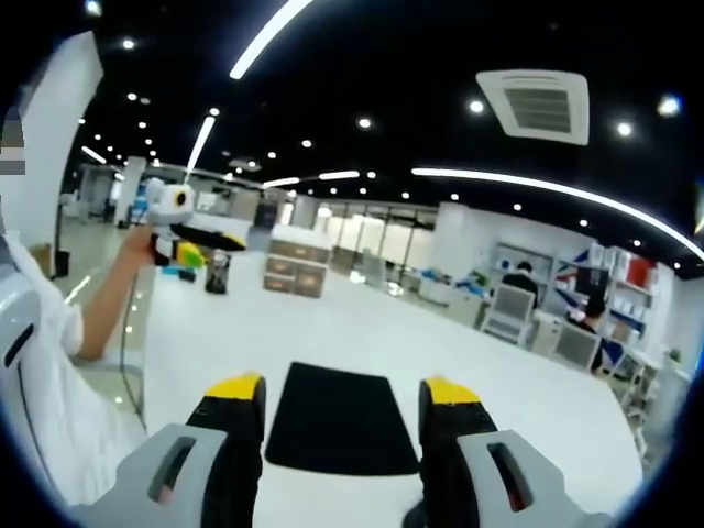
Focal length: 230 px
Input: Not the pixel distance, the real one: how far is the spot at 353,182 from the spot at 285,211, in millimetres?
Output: 1937 mm
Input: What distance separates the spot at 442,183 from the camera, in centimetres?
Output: 459 cm
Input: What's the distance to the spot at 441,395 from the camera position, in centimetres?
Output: 9 cm
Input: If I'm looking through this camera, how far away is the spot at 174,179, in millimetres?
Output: 5136 mm
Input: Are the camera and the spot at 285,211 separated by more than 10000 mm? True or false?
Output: false
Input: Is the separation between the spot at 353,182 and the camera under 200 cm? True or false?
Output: false
